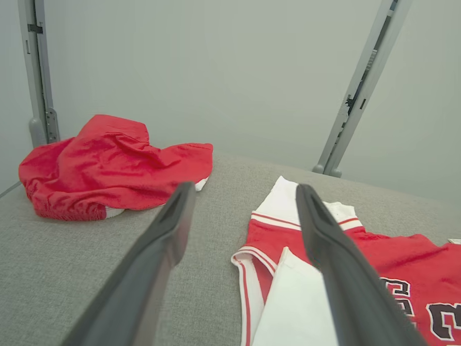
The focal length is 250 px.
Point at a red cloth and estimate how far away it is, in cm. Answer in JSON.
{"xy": [91, 172], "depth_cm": 31.3}
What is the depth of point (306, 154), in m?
0.93
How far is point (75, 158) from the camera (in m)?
0.32
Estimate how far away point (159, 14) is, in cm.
72.9
